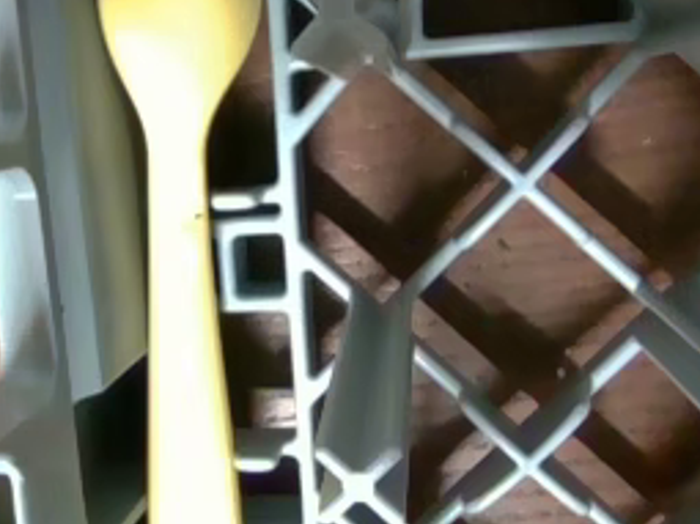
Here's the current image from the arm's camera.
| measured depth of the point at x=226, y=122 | 187 millimetres |
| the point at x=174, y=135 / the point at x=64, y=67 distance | 27 millimetres |
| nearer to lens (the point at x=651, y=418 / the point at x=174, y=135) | the point at x=174, y=135 |
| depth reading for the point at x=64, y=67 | 137 millimetres |
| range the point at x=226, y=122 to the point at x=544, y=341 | 81 millimetres |
